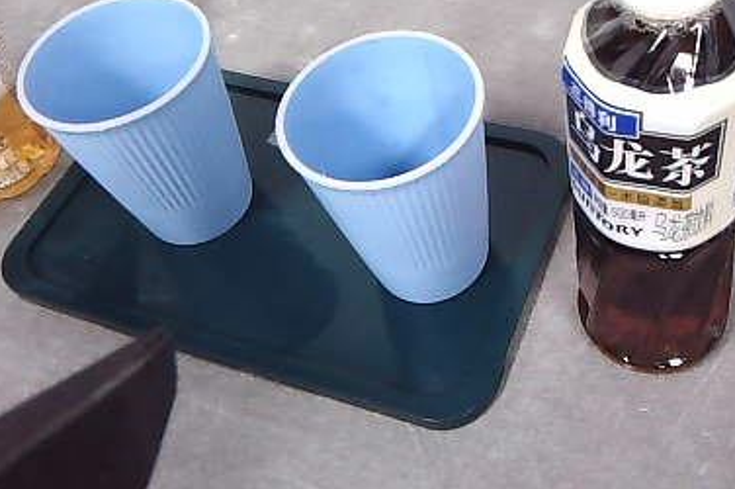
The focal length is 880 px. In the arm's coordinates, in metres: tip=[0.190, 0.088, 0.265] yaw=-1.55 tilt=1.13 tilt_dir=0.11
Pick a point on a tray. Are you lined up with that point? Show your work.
Tray: at (274, 302)
Where the gripper would land if lowered vertically: below the picture
Gap right in the picture ≈ -0.139 m
Gap up in the picture ≈ 0.168 m
Picture right, in the arm's axes = (cos(yaw), sin(yaw)) = (cos(-1.55), sin(-1.55)) = (0.021, -1.000)
Picture up, in the arm's axes = (-sin(yaw), cos(yaw)) = (1.000, 0.021)
Move = gap right × picture right + gap up × picture up = -0.139 × (0.021, -1.000) + 0.168 × (1.000, 0.021) = (0.165, 0.143) m
Target = tip + move = (0.190, 0.088) + (0.165, 0.143) = (0.355, 0.231) m
Distance to move = √(0.165² + 0.143²) = 0.218 m
Lined up (within 0.02 m)? 0.218 ≥ 0.02, so no
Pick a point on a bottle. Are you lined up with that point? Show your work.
Bottle: at (665, 53)
Where the gripper would land if lowered vertically: below the picture
Gap right in the picture ≈ 0.042 m
Gap up in the picture ≈ 0.123 m
Picture right, in the arm's axes = (cos(yaw), sin(yaw)) = (cos(-1.55), sin(-1.55)) = (0.021, -1.000)
Picture up, in the arm's axes = (-sin(yaw), cos(yaw)) = (1.000, 0.021)
Move = gap right × picture right + gap up × picture up = 0.042 × (0.021, -1.000) + 0.123 × (1.000, 0.021) = (0.124, -0.039) m
Target = tip + move = (0.190, 0.088) + (0.124, -0.039) = (0.314, 0.049) m
Distance to move = √(0.124² + (-0.039)²) = 0.130 m
Lined up (within 0.02 m)? 0.130 ≥ 0.02, so no
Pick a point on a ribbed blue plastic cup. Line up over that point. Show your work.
Ribbed blue plastic cup: at (122, 79)
Where the gripper would land if lowered vertically: below the picture
Gap right in the picture ≈ -0.197 m
Gap up in the picture ≈ 0.246 m
Picture right, in the arm's axes = (cos(yaw), sin(yaw)) = (cos(-1.55), sin(-1.55)) = (0.021, -1.000)
Picture up, in the arm's axes = (-sin(yaw), cos(yaw)) = (1.000, 0.021)
Move = gap right × picture right + gap up × picture up = -0.197 × (0.021, -1.000) + 0.246 × (1.000, 0.021) = (0.242, 0.202) m
Target = tip + move = (0.190, 0.088) + (0.242, 0.202) = (0.432, 0.290) m
Distance to move = √(0.242² + 0.202²) = 0.315 m
Lined up before the move (within 0.02 m)? 0.315 ≥ 0.02, so no
